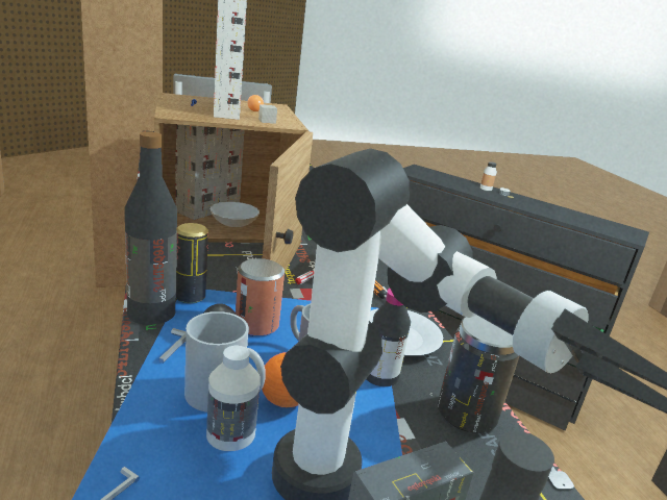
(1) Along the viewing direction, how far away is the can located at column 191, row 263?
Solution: about 92.6 cm
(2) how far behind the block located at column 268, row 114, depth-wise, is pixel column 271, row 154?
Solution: about 27.9 cm
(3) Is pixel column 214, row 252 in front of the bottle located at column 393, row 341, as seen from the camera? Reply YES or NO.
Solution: NO
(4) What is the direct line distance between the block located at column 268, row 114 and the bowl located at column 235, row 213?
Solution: about 28.0 cm
